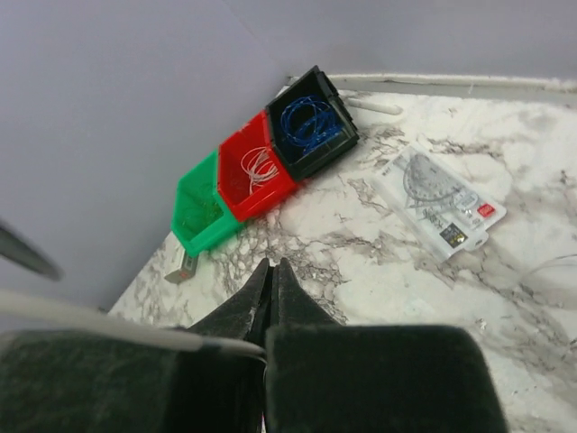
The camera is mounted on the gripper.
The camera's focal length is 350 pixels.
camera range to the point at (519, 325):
29.1 cm
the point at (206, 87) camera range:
81.5 cm
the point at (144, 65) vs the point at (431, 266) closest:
the point at (431, 266)
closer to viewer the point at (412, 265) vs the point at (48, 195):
the point at (412, 265)
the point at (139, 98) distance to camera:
75.6 cm
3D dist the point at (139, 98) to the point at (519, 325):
77.8 cm
